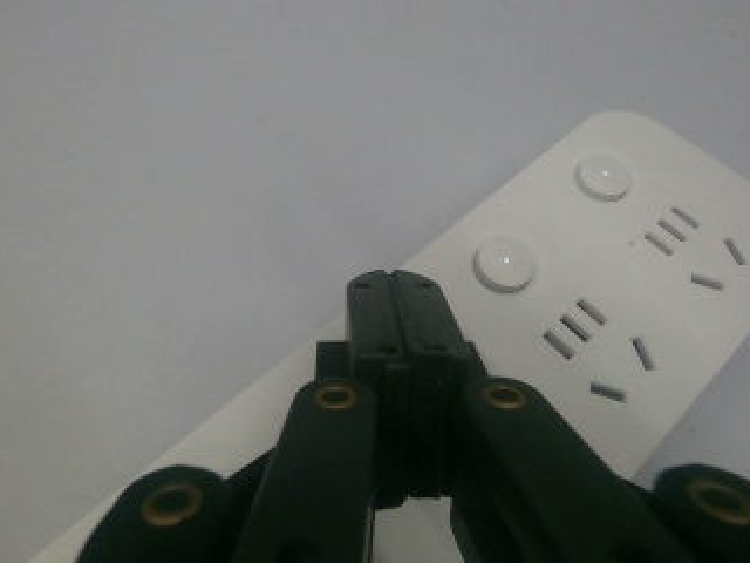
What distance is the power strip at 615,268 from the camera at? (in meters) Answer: Its depth is about 0.126 m.
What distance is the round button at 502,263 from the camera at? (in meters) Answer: Its depth is about 0.124 m.
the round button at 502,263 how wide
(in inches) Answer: Around 0.6 in, I'd say.
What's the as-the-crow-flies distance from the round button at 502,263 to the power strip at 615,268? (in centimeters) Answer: They're about 2.9 cm apart.
